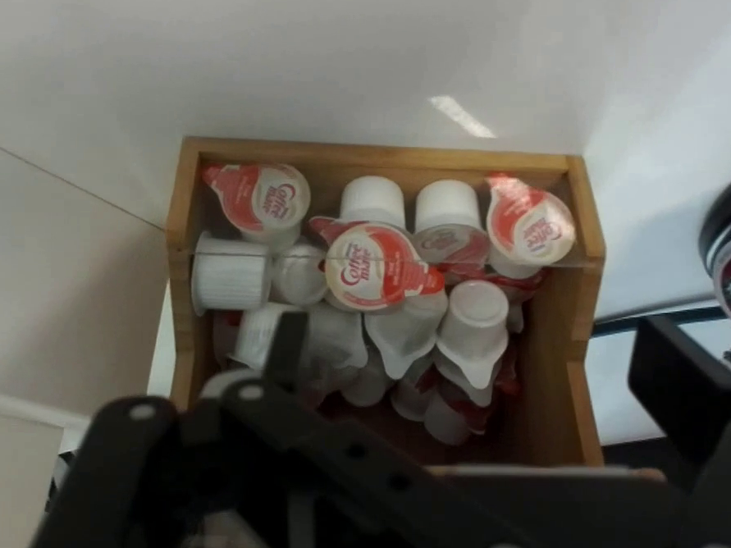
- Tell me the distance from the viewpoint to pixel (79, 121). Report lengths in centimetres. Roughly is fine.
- 24cm
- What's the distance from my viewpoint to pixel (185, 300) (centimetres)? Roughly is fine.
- 24cm
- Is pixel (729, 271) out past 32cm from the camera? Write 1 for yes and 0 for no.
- 0
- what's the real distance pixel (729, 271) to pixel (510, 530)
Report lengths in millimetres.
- 228mm
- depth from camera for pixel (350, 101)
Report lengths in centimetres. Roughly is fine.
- 23cm
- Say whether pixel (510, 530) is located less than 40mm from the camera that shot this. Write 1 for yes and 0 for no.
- 0
